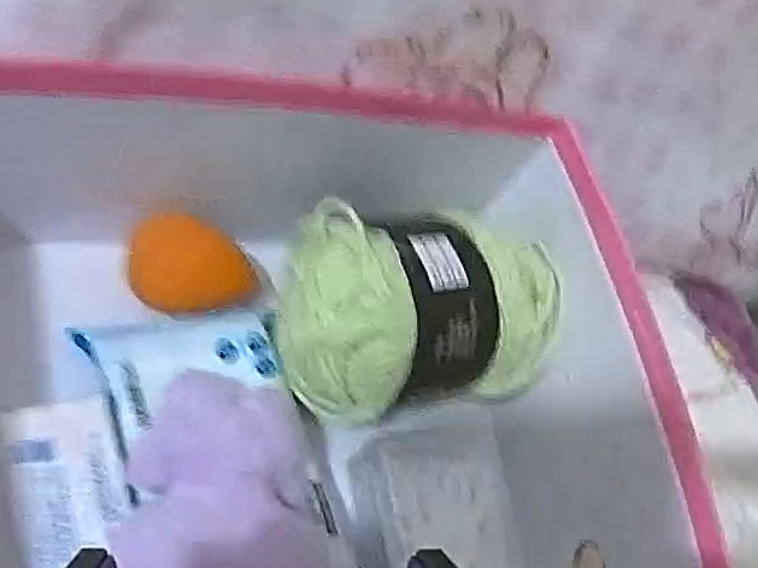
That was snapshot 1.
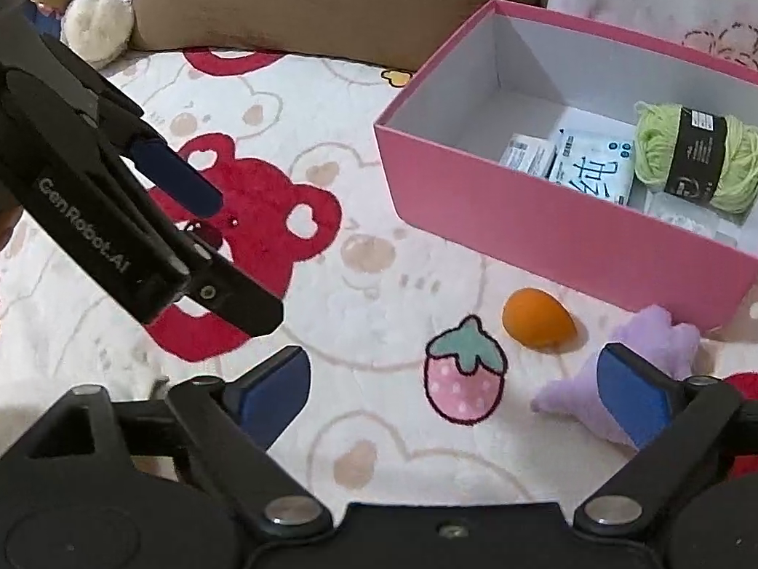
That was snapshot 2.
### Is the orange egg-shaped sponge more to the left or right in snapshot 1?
left

